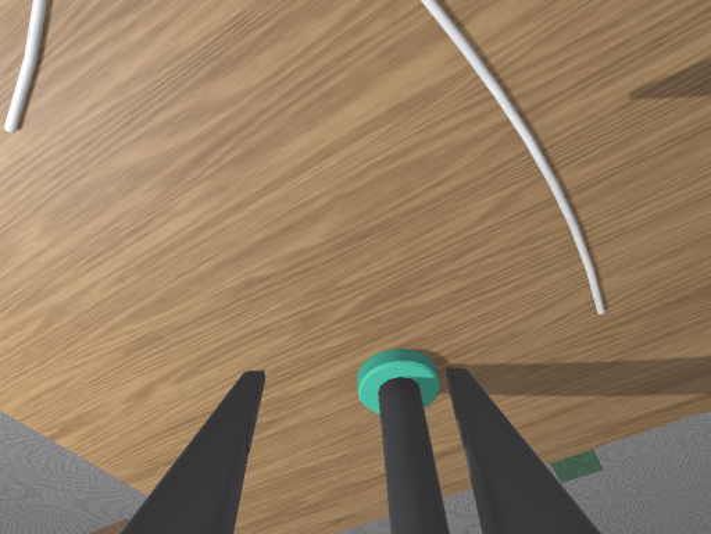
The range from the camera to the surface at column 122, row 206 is 34 cm.
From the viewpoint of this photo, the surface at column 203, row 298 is 40 cm away.
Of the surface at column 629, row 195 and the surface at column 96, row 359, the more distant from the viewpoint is the surface at column 96, row 359.
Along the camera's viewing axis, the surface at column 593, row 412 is 52 cm out.
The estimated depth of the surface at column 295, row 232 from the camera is 36 cm.
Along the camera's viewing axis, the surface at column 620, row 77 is 30 cm out.
